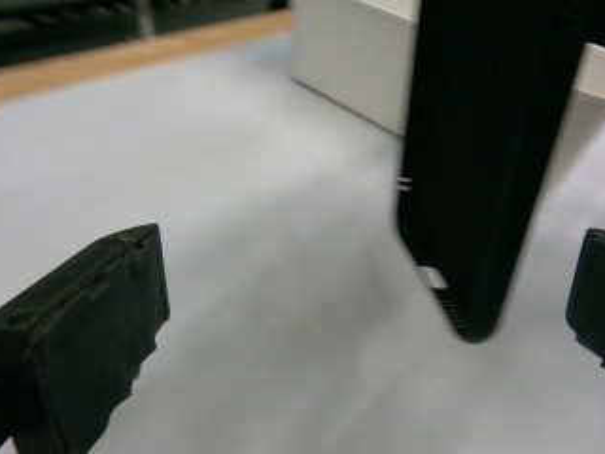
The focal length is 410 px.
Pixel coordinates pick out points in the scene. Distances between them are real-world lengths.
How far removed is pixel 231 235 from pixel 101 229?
76 mm

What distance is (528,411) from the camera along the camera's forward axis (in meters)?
0.193

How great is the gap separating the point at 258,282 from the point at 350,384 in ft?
0.248

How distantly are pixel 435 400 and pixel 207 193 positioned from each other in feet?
0.617

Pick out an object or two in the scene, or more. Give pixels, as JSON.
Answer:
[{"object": "case", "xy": [484, 171]}]

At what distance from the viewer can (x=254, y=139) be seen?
1.088ft

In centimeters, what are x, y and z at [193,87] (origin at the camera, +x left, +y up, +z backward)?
(9.9, 12.7, -38.0)

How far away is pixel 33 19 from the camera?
1.790m

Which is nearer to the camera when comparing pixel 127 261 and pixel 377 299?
pixel 127 261

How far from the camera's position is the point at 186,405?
183 millimetres

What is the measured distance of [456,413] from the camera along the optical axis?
19.0 centimetres

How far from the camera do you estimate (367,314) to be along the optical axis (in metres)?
0.224

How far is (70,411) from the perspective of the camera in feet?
0.205

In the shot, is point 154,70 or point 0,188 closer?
point 0,188

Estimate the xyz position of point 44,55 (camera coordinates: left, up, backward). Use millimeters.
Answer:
(1015, 676, -1668)

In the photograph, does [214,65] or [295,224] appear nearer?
[295,224]

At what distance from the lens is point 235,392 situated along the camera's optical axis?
189 mm

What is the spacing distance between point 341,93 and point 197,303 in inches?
9.29
